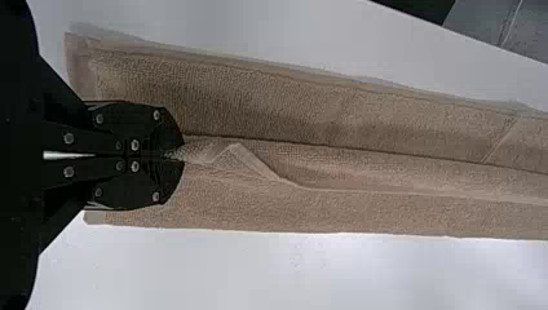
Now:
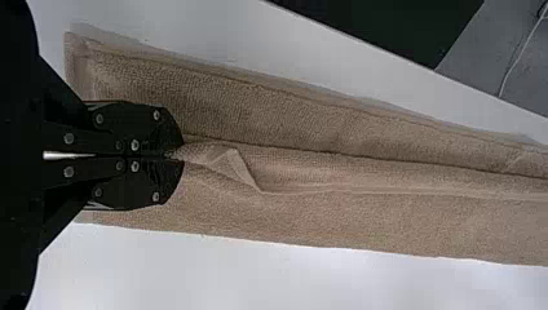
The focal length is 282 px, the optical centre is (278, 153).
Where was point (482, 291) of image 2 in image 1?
[500, 271]
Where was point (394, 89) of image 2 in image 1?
[390, 64]
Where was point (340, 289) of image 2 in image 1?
[357, 282]
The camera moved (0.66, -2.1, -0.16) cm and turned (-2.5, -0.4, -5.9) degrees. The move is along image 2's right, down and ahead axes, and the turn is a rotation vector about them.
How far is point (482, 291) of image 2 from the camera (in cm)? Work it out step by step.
In image 1: (500, 271)
Lens distortion: small
With the camera's turn undone = (500, 271) rotated by (2.5, 0.4, 5.9) degrees = (486, 279)
Disparity in y = 279 − 291 = -12 px
Pixels from centre = 279 − 153 = 126 px
Depth = (focal length × move down − pixels from centre × move ahead) / disparity = (282 × (-2.1) − 126 × (-0.16)) / (-12) = (-592.2 − (-20.16)) / (-12) = -572.04 / (-12) = 47.7 cm
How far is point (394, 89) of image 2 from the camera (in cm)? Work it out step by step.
In image 1: (390, 64)
Lens distortion: small
With the camera's turn undone = (390, 64) rotated by (2.5, 0.4, 5.9) degrees = (403, 62)
Disparity in y = 62 − 89 = -27 px
Pixels from centre = 62 − 153 = -91 px
Depth = (focal length × move down − pixels from centre × move ahead) / disparity = (282 × (-2.1) − (-91) × (-0.16)) / (-27) = (-592.2 − 14.56) / (-27) = -606.76 / (-27) = 22.5 cm
